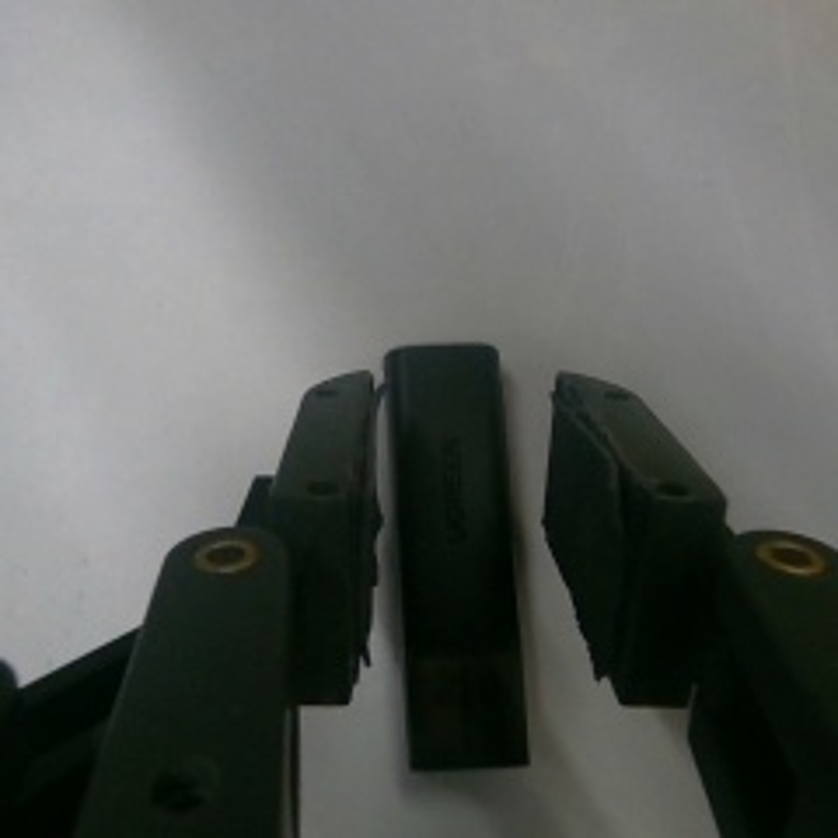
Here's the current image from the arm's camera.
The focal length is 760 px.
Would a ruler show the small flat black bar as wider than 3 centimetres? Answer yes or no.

No.

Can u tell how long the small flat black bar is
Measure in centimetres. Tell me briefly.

I make the small flat black bar about 6 centimetres.

